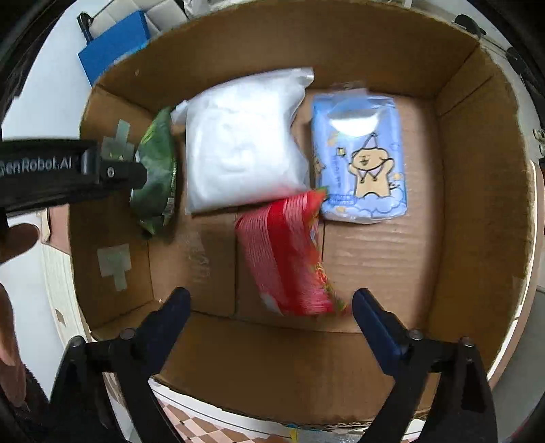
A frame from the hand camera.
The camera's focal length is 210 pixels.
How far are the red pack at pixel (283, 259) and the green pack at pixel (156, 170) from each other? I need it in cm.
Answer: Close to 12.6 centimetres.
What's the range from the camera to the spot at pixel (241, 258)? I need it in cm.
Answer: 19.5 centimetres from the camera.
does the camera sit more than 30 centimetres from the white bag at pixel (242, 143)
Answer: No.
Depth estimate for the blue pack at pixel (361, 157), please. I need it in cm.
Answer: 13.7 centimetres from the camera.
